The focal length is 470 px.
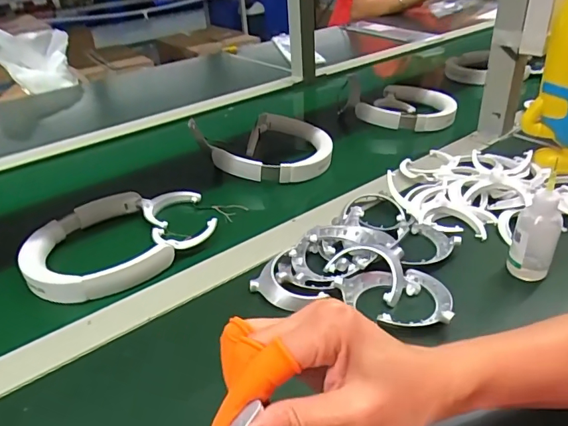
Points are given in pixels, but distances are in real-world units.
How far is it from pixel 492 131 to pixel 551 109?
0.143 meters

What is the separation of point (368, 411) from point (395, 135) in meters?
0.596

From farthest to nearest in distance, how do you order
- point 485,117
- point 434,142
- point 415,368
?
1. point 434,142
2. point 485,117
3. point 415,368

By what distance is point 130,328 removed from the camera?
40.8 cm

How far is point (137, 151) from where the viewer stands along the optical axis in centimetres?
78.4

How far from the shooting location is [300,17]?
3.001 ft

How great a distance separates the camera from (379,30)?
136.9cm

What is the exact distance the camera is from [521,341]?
0.893 feet

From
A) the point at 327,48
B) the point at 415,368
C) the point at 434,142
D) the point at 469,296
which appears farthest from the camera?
the point at 327,48

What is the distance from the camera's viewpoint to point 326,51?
1533 mm

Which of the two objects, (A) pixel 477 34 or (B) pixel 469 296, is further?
(A) pixel 477 34

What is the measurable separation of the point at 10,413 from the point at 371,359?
283 millimetres

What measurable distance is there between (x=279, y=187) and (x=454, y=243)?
250 millimetres

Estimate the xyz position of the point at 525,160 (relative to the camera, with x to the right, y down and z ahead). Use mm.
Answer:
(307, -66, 594)

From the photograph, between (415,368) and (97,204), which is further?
(97,204)

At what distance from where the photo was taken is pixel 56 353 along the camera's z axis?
38.7cm

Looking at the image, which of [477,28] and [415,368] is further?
[477,28]

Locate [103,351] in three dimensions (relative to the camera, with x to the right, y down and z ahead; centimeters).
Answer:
(-14.8, 11.3, 38.3)

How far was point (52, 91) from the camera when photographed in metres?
1.146

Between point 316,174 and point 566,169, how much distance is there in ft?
1.026

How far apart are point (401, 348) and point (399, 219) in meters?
0.295

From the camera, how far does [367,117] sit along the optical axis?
75.0 centimetres

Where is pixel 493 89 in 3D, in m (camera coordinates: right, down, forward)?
(0.297, -0.175, 0.663)
